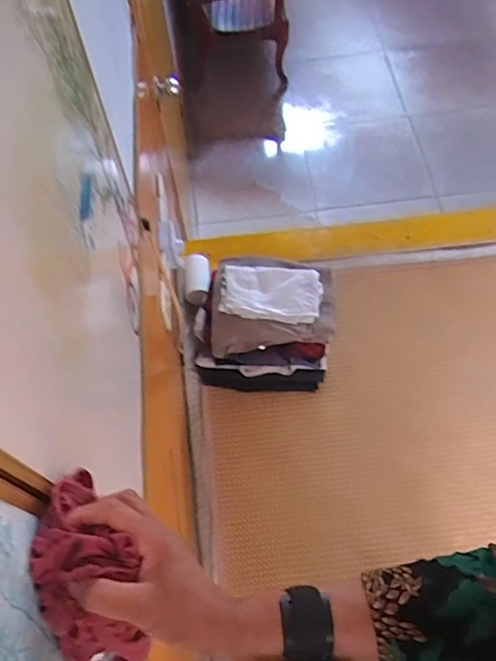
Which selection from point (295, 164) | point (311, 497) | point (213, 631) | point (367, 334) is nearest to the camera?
point (213, 631)

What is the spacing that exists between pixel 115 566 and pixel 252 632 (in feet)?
0.357

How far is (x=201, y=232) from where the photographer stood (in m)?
2.695

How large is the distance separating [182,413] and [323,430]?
1.271 feet

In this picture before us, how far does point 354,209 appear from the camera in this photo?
2644 mm

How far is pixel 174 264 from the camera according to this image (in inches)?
53.01

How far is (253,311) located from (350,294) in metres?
0.340

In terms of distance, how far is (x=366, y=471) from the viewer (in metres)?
1.379

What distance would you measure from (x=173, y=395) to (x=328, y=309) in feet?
1.526

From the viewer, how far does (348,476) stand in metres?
1.379

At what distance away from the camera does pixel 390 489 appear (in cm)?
135.6

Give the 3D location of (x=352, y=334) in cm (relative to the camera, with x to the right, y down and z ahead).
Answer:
(29.6, 1.2, 149.7)

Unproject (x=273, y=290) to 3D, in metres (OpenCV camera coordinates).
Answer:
(0.065, -0.101, 1.377)

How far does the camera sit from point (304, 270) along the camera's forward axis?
141.6cm

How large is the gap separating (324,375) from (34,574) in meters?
1.179

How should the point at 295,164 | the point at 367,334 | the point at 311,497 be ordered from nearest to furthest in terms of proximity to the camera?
the point at 311,497
the point at 367,334
the point at 295,164

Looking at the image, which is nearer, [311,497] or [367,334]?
[311,497]

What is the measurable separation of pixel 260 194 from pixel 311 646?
2.499m

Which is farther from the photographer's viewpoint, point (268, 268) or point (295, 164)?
point (295, 164)

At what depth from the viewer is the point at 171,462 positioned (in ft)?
4.293

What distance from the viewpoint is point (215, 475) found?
1.353 m

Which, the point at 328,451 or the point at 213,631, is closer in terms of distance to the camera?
the point at 213,631

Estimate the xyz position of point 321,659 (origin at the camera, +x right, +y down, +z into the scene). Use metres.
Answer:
(0.053, 0.236, 0.360)
